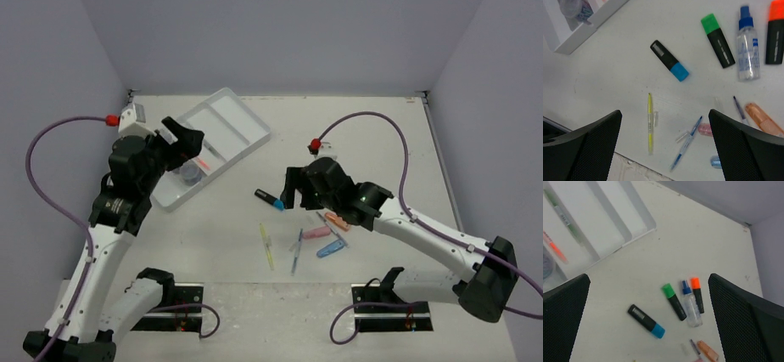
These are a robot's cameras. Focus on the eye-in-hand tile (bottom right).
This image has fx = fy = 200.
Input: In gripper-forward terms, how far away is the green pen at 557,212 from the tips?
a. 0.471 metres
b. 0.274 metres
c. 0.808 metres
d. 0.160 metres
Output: b
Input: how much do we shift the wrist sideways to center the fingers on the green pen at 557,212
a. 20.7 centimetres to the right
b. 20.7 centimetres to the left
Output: b
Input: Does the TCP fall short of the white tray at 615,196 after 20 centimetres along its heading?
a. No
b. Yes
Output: b
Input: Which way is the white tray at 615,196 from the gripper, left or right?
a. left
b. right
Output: a
